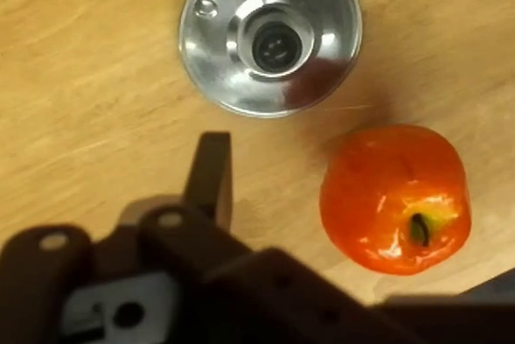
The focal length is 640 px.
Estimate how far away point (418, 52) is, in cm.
35.0
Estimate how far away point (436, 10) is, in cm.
34.1
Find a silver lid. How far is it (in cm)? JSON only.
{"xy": [268, 33], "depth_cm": 30.3}
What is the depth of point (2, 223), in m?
0.349
